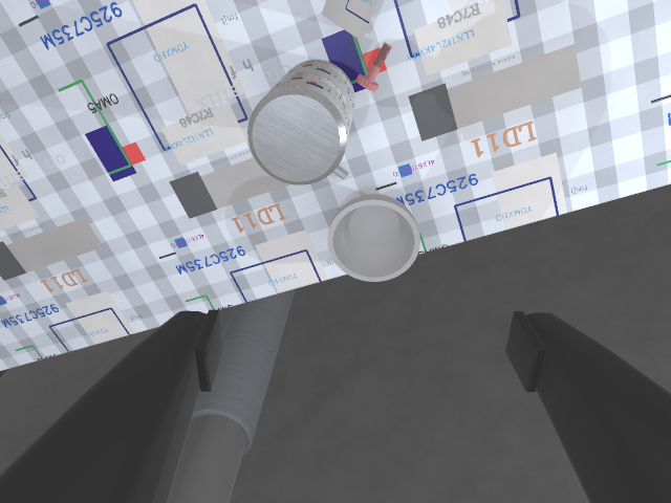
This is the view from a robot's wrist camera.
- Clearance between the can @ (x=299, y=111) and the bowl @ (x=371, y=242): 5.3 centimetres
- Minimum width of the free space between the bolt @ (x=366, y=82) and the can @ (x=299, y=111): 0.5 centimetres
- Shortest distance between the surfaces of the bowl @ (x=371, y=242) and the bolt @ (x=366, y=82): 8.6 centimetres
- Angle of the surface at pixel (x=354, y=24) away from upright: 35 degrees
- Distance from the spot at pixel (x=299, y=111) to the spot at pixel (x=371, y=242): 19.8 centimetres
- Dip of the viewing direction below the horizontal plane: 61 degrees
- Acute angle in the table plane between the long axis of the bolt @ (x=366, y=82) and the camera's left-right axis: 62 degrees
